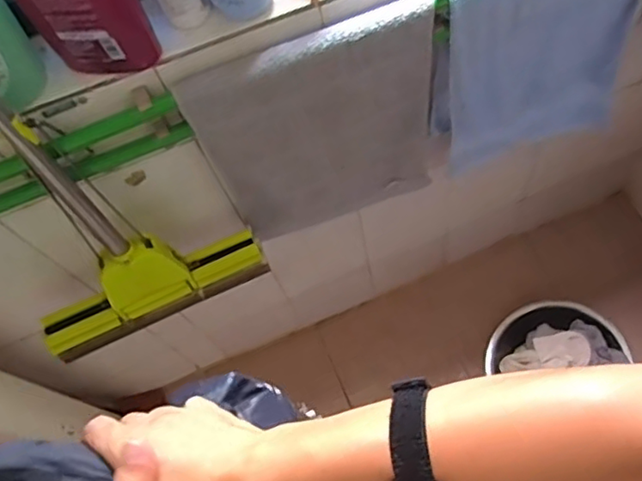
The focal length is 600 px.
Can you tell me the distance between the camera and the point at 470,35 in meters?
0.799

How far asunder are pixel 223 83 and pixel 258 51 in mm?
54

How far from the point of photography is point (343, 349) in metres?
1.482

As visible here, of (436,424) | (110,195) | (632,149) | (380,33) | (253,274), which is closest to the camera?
(436,424)

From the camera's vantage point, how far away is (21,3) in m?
0.633

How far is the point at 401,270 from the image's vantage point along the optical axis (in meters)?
1.461

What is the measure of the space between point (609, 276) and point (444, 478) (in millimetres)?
1596

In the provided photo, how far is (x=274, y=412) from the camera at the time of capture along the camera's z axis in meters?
0.479

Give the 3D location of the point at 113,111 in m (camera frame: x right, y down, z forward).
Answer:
(-0.232, -0.142, 0.739)

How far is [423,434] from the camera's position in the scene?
306 mm

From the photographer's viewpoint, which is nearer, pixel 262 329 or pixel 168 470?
pixel 168 470

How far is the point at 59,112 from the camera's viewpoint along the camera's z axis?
2.364 ft

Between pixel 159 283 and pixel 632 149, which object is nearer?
pixel 159 283

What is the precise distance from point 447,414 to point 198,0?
56.1cm

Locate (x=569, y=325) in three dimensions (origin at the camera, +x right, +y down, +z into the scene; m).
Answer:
(0.586, 0.202, 1.346)

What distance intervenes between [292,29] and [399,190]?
39.9cm

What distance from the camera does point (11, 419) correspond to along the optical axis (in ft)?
3.104

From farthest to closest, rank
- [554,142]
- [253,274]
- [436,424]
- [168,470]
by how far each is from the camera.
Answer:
[554,142], [253,274], [168,470], [436,424]

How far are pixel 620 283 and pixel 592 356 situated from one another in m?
0.493

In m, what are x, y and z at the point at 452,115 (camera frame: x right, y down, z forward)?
(0.208, -0.192, 0.948)

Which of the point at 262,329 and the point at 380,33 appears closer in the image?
the point at 380,33

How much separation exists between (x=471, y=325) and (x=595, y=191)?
1.817 feet

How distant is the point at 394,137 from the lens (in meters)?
0.927
